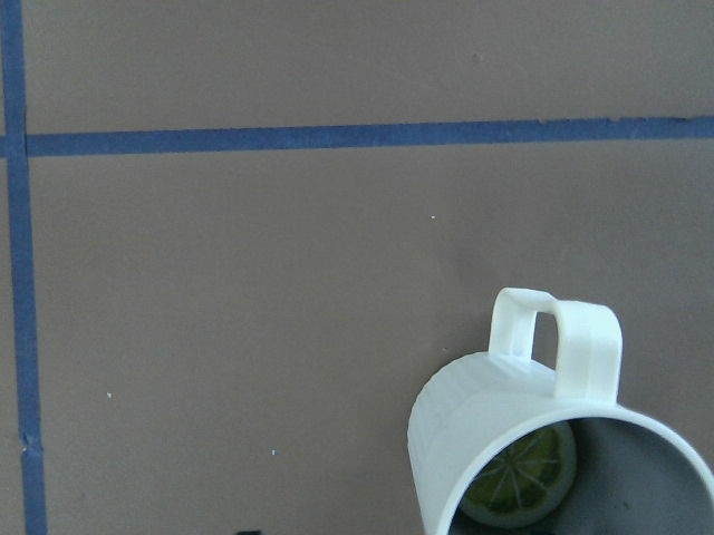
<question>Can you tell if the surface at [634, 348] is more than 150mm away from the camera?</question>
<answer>Yes.</answer>
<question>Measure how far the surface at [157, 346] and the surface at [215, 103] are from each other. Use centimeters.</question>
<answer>11.3cm.</answer>
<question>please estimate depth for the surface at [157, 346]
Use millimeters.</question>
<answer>236mm.</answer>
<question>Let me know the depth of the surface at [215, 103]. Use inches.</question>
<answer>9.1in.</answer>
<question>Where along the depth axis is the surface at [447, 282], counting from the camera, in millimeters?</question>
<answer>236mm.</answer>
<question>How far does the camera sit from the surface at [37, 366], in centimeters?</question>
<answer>23.5cm.</answer>
